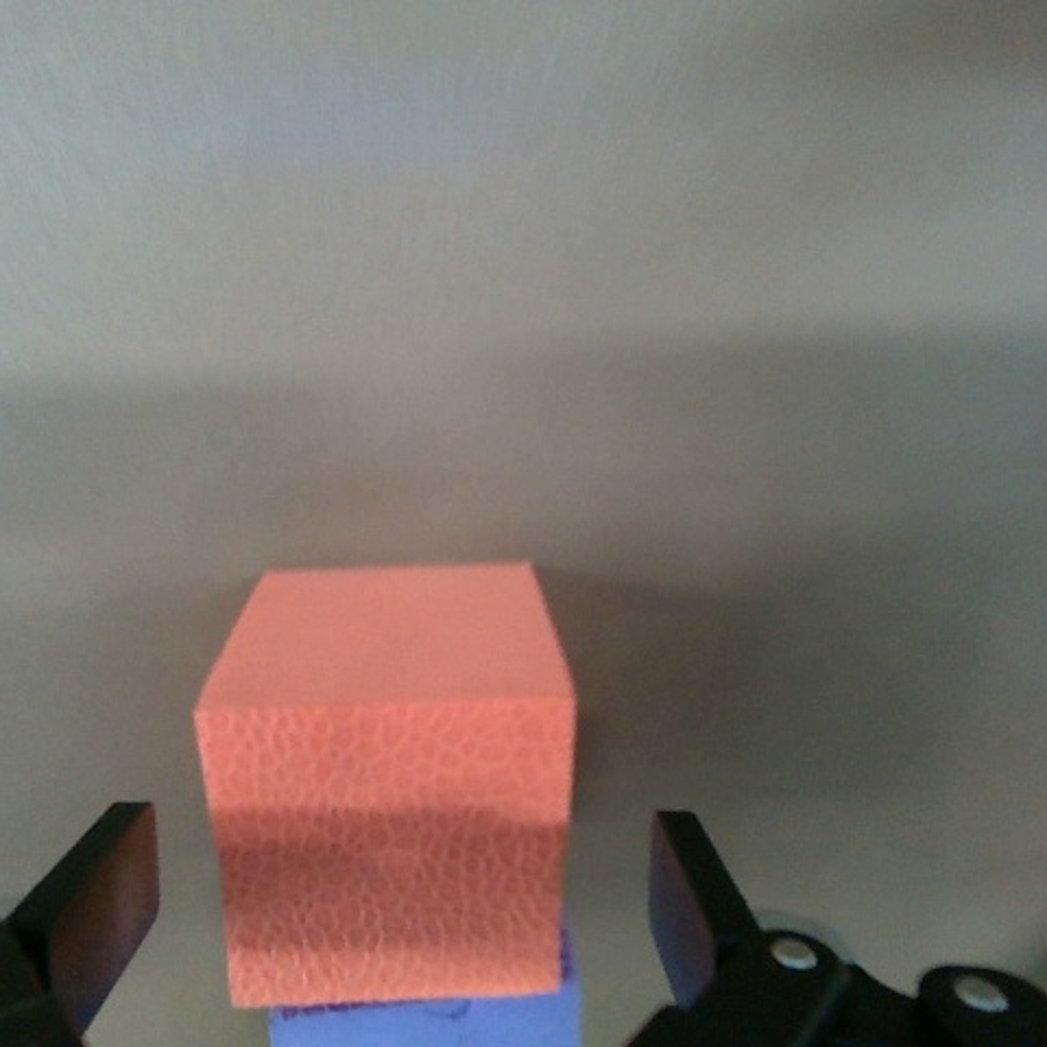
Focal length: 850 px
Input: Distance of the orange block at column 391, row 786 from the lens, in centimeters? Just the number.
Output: 12.7
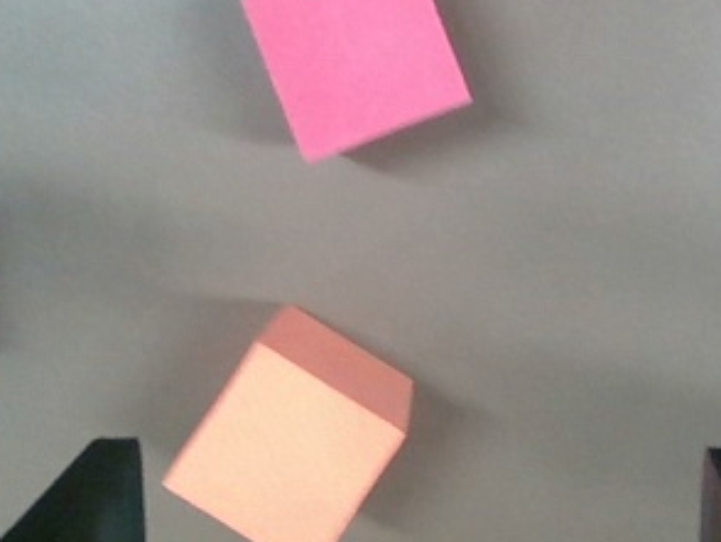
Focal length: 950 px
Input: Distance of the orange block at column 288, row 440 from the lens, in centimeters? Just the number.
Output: 31.9
